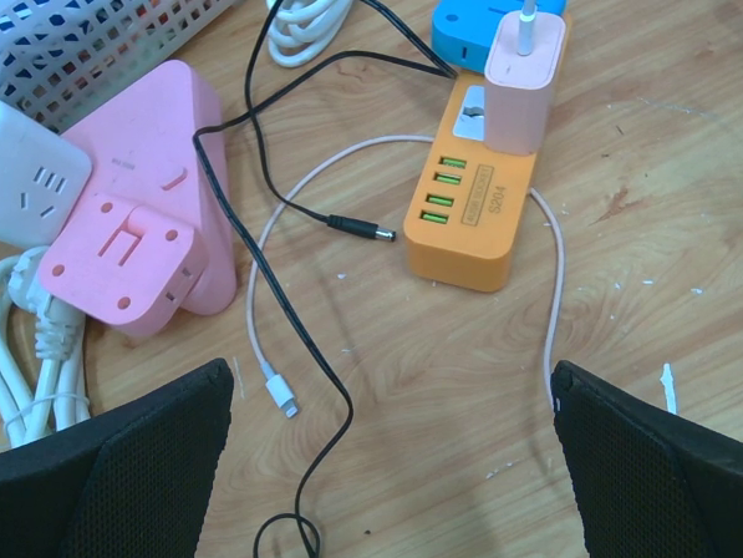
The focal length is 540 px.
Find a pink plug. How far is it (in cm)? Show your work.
Position in the image: (530, 36)
Opposite edges: (484, 72), (553, 88)
Span in the image = sqrt((553 - 484)^2 + (88 - 72)^2) = 71 px
True span: about 2.8 cm
Distance = focal length * true span / span in the image = 540 * 2.8 / 71 = 21.3 cm
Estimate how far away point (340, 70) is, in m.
0.332
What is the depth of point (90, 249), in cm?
24.2
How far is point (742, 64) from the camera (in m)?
0.290
